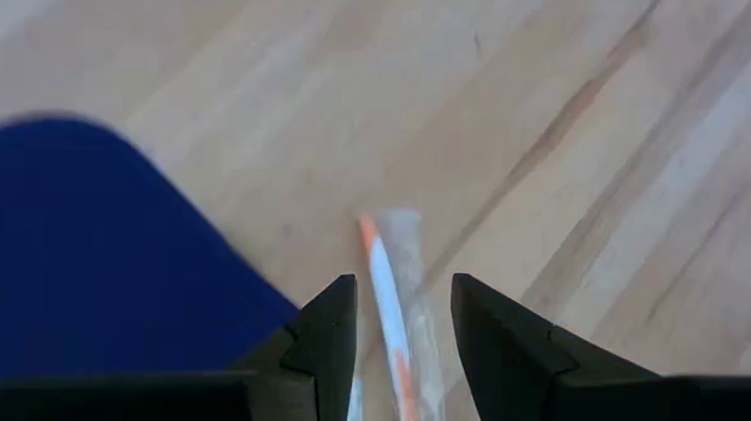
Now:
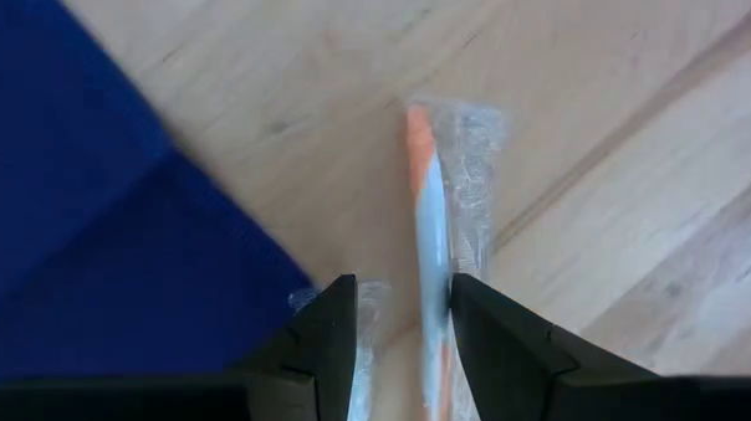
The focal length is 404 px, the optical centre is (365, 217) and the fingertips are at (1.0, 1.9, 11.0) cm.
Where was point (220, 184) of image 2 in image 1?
[253, 264]
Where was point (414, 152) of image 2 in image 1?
[365, 235]
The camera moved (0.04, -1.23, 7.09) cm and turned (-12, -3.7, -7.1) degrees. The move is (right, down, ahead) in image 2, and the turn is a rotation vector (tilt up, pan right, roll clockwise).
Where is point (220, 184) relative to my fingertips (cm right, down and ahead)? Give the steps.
Match in image 1: (253, 264)
Lens distortion: small
Without the rotation = (253, 264) rotated by (12, 3.7, 7.1) degrees = (281, 167)
Parallax in x = 281 - 220 = 61 px
Pixels from centre = 281 - 365 = -84 px
Depth = (focal length * move right - pixels from centre * move ahead) / parallax = (404 * 0.04 - (-84) * 7.09) / 61 = (16.16 - (-595.56)) / 61 = 611.72 / 61 = 10.0 cm
Right of the camera = (x - centre x) * depth / focal length = (220 - 365) * 10.0 / 404 = -3.6 cm
Down from the camera = (y - centre y) * depth / focal length = (184 - 217) * 10.0 / 404 = -0.8 cm
Offset = (right, down, depth) - fingertips = (-3.6, -0.8, 10.0) - (1.0, 1.9, 11.0) = (-4.6, -2.7, -1.0) cm
Would closing now pinch that exact spot? no
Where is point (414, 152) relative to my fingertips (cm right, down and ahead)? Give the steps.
Match in image 1: (365, 235)
Lens distortion: small
Without the rotation = (365, 235) rotated by (12, 3.7, 7.1) degrees = (394, 151)
Parallax in x = 394 - 414 = -20 px
Pixels from centre = 394 - 365 = 29 px
Depth = (focal length * move right - pixels from centre * move ahead) / parallax = (404 * 0.04 - 29 * 7.09) / (-20) = (16.16 - 205.61) / (-20) = -189.45 / (-20) = 9.5 cm
Right of the camera = (x - centre x) * depth / focal length = (414 - 365) * 9.5 / 404 = 1.2 cm
Down from the camera = (y - centre y) * depth / focal length = (152 - 217) * 9.5 / 404 = -1.5 cm
Offset = (right, down, depth) - fingertips = (1.2, -1.5, 9.5) - (1.0, 1.9, 11.0) = (0.2, -3.4, -1.5) cm
Would closing now pinch that exact spot? no
